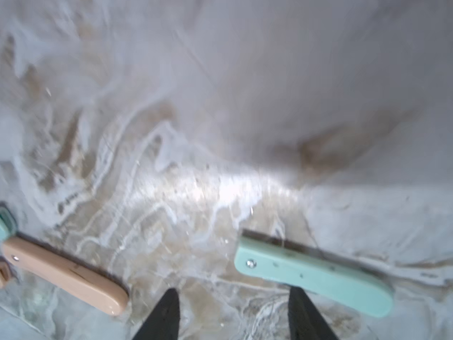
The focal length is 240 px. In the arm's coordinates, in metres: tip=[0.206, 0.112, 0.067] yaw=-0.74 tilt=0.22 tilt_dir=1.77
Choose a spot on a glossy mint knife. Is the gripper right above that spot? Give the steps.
Glossy mint knife: pixel (267, 261)
Spot straight below the gripper: (252, 222)
Offset right in the picture ≈ 0.010 m
Offset up in the picture ≈ -0.018 m
Picture right, in the arm's axes = (cos(yaw), sin(yaw)) = (cos(-0.74), sin(-0.74)) = (0.738, -0.674)
Picture up, in the arm's axes = (-sin(yaw), cos(yaw)) = (0.674, 0.738)
Move = offset right * picture right + offset up * picture up = 0.010 * (0.738, -0.674) + (-0.018) * (0.674, 0.738) = (-0.005, -0.020) m
New position = tip + move = (0.206, 0.112) + (-0.005, -0.020) = (0.201, 0.092) m
Length of the move = sqrt((-0.005)^2 + (-0.020)^2) = 0.021 m
Lined up (within 0.02 m)? 0.021 >= 0.02, so no
